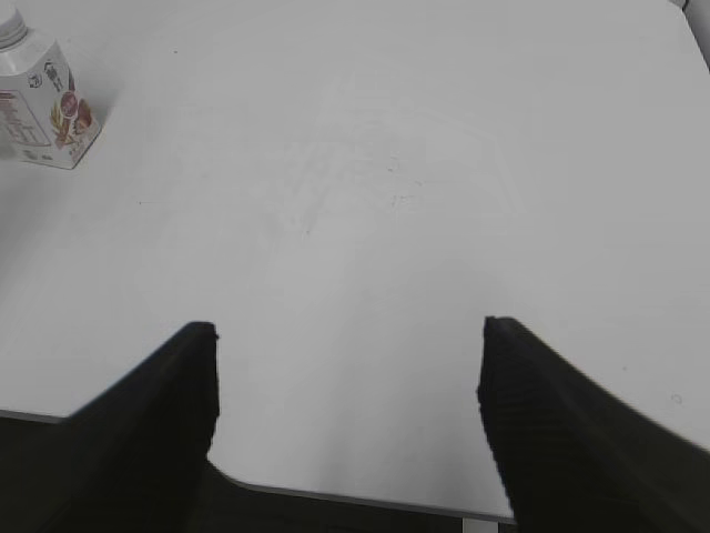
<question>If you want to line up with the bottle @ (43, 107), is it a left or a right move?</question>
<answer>From what I can see, left.</answer>
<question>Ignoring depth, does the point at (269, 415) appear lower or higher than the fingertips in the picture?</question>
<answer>The point at (269, 415) is lower in the picture.</answer>
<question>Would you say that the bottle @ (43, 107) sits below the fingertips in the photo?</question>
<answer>No.</answer>
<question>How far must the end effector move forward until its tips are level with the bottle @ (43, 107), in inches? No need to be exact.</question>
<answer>Close to 12 inches.</answer>
